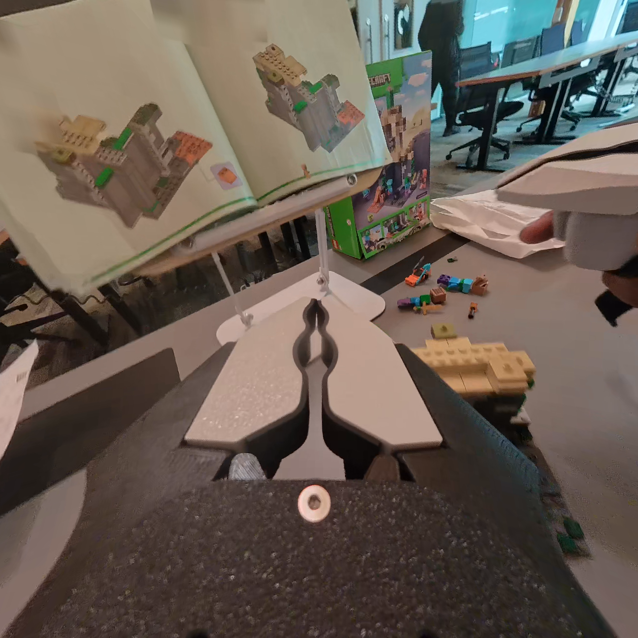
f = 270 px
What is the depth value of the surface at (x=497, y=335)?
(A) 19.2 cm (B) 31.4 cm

B

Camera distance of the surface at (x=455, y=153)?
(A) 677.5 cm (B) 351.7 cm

B

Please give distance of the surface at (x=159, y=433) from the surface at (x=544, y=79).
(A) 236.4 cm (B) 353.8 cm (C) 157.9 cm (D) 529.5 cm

B

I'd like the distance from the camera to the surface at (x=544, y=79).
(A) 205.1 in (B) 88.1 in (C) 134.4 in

B

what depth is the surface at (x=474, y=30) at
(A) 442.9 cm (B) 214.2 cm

A

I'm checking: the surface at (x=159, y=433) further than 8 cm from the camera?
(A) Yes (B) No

B

